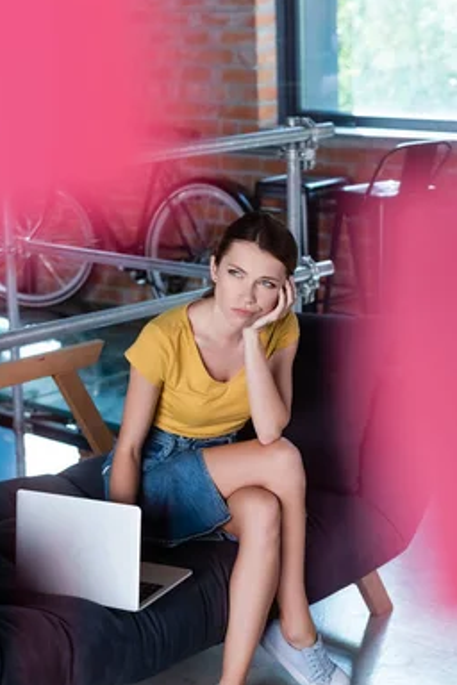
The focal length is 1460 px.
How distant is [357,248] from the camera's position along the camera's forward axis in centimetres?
566

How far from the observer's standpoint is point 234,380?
2619 millimetres

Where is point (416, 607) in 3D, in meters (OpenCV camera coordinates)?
(0.39, 0.55, 3.00)

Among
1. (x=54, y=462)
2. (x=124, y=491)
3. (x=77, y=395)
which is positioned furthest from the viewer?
(x=54, y=462)

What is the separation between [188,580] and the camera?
2.50m

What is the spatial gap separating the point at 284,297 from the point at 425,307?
10.7ft

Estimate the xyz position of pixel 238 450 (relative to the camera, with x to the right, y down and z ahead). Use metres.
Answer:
(0.02, 0.19, 2.54)

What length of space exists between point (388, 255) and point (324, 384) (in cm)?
257

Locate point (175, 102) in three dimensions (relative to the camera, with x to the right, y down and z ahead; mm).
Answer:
(-231, -1054, 6469)

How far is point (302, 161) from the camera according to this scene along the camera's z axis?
376 centimetres

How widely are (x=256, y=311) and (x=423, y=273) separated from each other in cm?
338

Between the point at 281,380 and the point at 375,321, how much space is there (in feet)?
1.51

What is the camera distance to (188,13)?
6322 mm

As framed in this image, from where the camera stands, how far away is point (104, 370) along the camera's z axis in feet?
18.9

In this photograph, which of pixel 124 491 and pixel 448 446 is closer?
pixel 124 491

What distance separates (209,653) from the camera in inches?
110

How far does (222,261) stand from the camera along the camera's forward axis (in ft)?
8.19

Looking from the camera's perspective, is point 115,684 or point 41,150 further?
point 41,150

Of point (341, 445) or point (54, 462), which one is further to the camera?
point (54, 462)

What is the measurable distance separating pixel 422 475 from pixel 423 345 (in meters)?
2.52

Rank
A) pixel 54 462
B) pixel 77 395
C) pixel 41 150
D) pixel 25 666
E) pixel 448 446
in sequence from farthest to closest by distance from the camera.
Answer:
pixel 41 150 → pixel 54 462 → pixel 448 446 → pixel 77 395 → pixel 25 666

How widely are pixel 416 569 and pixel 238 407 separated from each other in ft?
2.62

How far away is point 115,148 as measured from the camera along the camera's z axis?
6745 mm
